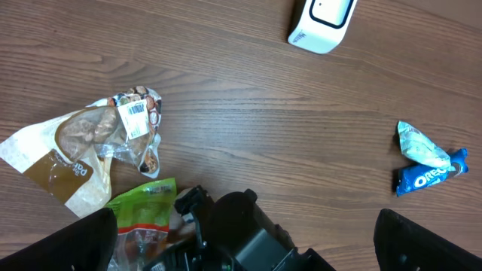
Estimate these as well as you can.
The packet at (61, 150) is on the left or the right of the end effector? left
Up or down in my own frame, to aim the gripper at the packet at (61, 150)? down
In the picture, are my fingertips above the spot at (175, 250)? yes
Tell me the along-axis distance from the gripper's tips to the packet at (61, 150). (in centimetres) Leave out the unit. 21.4
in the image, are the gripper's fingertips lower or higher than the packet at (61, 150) lower
